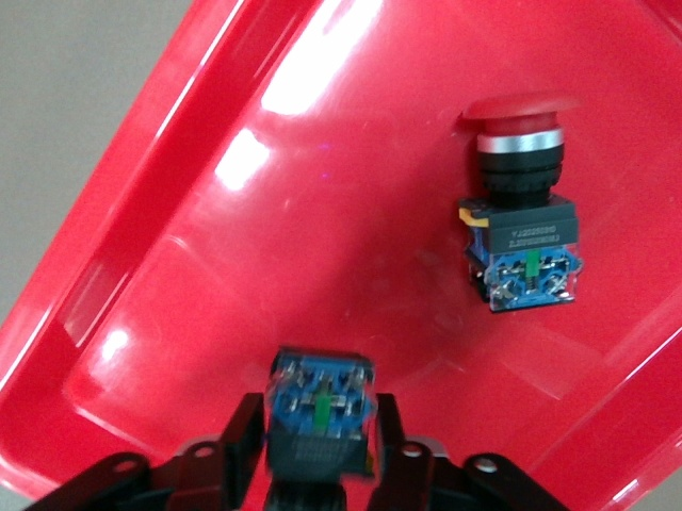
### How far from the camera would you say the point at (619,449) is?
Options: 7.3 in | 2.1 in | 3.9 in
7.3 in

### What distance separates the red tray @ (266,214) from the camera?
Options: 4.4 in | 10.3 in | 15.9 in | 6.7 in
6.7 in

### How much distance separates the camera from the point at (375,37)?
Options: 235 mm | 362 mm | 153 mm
153 mm

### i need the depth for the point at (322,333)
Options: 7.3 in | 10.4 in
7.3 in

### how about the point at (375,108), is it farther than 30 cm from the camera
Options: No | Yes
No

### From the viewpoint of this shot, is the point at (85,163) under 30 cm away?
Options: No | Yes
Yes

